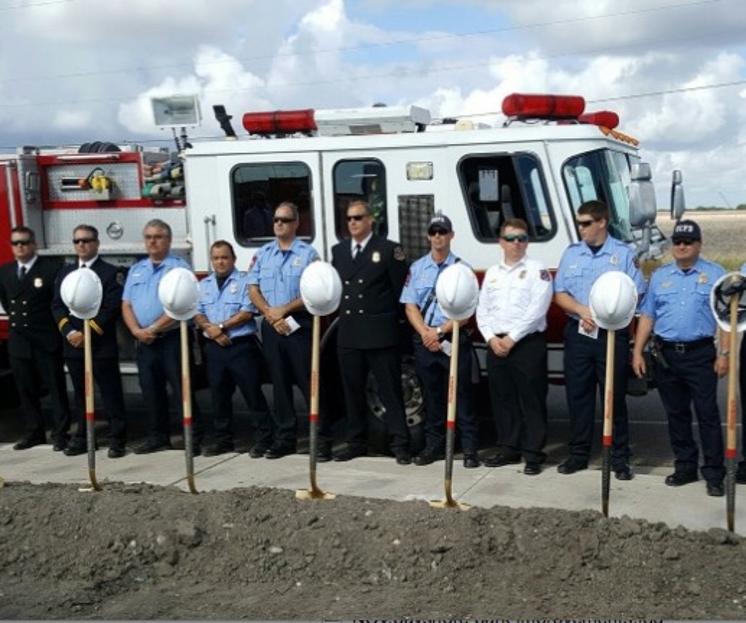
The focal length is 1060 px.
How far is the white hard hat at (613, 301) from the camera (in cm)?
609.0
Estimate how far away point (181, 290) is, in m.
6.988
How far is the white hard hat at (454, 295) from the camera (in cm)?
644.9
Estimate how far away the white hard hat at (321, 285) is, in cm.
669.1
